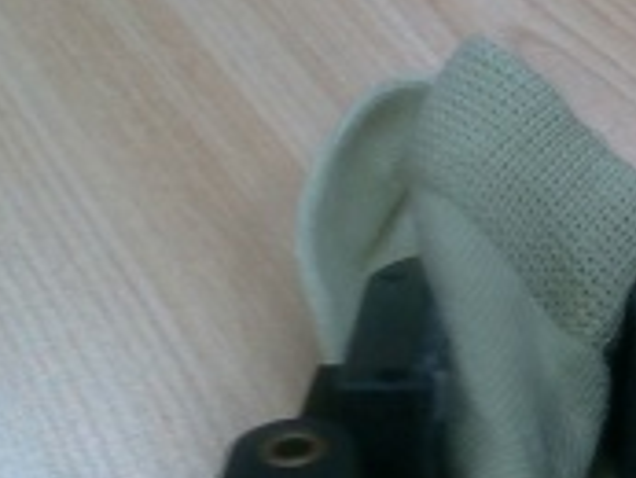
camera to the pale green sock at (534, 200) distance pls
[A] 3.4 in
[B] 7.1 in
A
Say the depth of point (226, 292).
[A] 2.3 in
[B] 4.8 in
B
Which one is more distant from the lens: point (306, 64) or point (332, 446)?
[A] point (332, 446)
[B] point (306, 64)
B
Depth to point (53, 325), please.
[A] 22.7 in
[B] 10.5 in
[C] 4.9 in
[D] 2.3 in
C
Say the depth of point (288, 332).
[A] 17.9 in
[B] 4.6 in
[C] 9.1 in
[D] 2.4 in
B
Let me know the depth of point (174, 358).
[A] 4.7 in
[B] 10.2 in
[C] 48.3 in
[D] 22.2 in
A
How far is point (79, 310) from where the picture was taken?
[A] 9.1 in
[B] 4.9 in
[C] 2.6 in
B
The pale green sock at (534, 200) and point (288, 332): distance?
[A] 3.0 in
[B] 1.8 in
B
